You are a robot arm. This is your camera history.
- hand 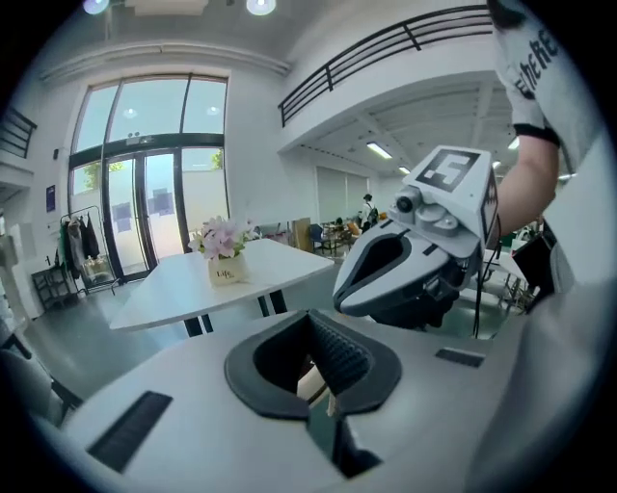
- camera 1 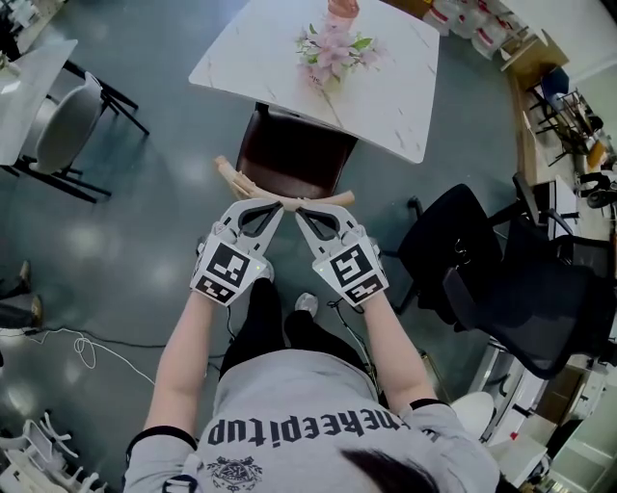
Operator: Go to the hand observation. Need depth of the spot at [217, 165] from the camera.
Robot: About 2.6 m
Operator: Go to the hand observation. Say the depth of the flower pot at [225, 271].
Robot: About 0.4 m
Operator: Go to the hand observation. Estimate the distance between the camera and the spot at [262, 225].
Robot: About 2.9 m
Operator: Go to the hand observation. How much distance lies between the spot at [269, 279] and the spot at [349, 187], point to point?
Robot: About 5.2 m
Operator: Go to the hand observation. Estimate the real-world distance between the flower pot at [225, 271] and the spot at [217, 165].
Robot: About 3.2 m
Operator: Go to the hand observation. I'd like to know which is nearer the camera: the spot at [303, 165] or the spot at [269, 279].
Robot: The spot at [269, 279]
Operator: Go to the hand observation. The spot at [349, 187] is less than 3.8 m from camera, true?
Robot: No
